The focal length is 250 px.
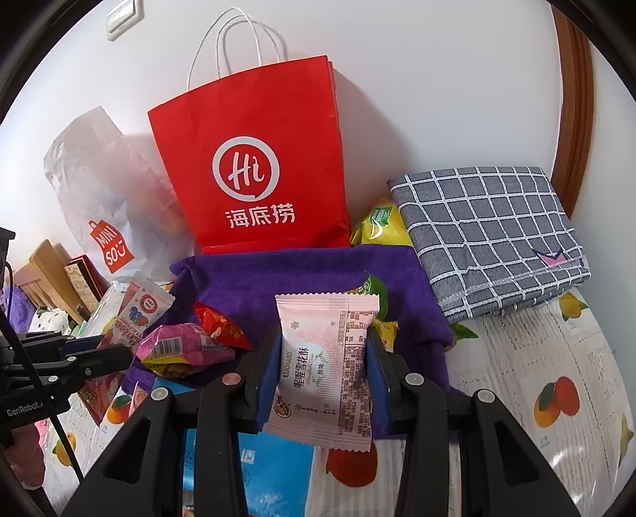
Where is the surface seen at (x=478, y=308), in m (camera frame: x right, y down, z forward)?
(0.168, 0.041, 0.224)

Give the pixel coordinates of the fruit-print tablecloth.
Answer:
(537, 358)

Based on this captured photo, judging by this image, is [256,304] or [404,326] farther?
[256,304]

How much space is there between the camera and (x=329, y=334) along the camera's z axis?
0.11m

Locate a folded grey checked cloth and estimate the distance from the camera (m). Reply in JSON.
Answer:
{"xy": [489, 231], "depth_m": 0.291}

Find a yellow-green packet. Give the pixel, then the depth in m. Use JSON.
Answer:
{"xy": [378, 223], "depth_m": 0.331}

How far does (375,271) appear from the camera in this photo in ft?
1.02

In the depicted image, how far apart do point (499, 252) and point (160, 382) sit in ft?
1.38

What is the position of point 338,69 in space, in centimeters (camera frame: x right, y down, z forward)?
(2.2, -28.3, 25.9)

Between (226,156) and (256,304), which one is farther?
(256,304)

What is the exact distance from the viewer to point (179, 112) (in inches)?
8.07

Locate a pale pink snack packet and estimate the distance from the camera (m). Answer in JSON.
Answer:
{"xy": [322, 366], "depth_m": 0.105}

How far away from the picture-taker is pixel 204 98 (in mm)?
198

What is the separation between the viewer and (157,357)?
0.570ft

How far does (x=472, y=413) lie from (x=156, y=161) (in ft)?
1.66

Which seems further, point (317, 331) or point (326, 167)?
point (326, 167)

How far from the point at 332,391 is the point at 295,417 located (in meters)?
0.02

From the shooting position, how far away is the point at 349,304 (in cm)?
12.1

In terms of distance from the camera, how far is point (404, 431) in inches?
2.56

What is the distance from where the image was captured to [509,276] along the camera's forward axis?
0.24 m

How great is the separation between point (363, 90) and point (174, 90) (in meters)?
0.30
